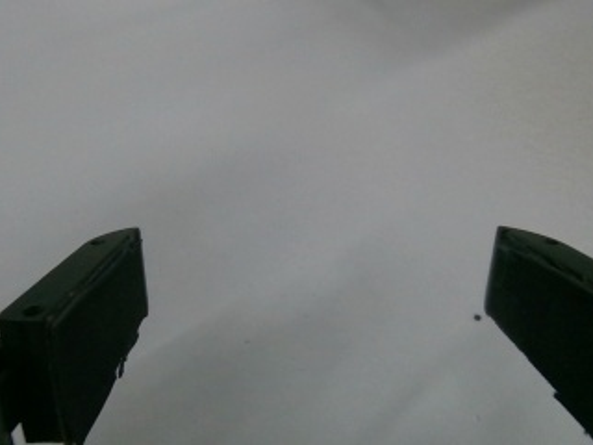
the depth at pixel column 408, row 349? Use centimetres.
13.3 cm
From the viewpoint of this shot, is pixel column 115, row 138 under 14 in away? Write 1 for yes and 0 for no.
1
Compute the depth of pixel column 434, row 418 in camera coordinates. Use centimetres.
12.1 cm
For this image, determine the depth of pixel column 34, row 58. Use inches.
8.0 in
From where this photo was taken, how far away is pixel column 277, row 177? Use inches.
6.7 in
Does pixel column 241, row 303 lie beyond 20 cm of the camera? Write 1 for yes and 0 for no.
0
